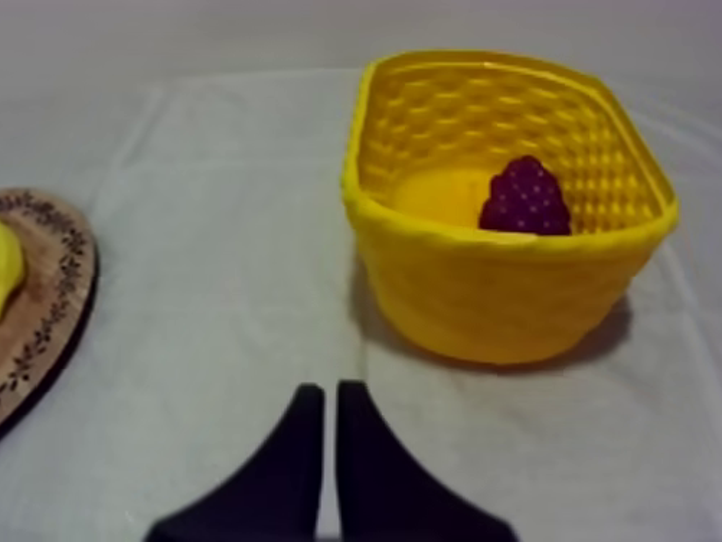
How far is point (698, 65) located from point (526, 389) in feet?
1.726

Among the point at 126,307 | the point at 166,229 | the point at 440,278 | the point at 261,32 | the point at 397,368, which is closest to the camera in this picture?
the point at 440,278

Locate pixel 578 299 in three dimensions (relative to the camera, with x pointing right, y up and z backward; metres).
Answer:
(0.107, -0.014, -0.262)

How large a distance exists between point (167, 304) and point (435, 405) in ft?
0.624

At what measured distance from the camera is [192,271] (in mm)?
385

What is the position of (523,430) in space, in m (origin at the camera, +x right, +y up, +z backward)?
(0.087, -0.085, -0.283)

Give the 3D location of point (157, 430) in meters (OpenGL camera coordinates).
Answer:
(-0.114, -0.090, -0.293)

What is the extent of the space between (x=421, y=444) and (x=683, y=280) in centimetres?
22.8

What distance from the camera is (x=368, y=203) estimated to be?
0.826 ft

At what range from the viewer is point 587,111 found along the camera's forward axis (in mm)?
365

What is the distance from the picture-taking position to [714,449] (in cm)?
26.0

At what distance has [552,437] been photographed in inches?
10.95

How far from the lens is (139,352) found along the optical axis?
334 millimetres

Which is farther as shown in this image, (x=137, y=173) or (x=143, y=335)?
(x=137, y=173)

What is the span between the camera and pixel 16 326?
0.337 meters

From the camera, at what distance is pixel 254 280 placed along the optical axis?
0.375 metres

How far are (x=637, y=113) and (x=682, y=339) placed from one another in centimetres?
30.9

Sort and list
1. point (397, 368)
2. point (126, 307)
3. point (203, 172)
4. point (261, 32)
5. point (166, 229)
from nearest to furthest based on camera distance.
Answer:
point (397, 368)
point (126, 307)
point (166, 229)
point (203, 172)
point (261, 32)

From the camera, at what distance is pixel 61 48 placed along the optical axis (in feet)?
1.919

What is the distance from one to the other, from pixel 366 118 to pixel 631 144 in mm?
166

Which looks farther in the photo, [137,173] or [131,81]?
[131,81]

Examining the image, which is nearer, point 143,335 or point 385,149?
point 143,335

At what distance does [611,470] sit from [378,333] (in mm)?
159
